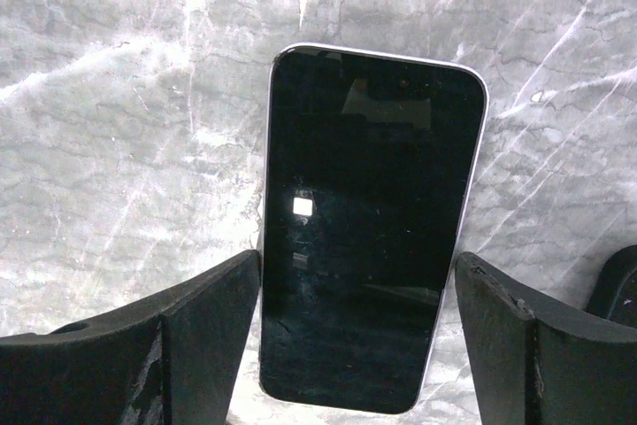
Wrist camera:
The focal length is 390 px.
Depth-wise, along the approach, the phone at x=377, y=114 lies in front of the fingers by 0.02 m.
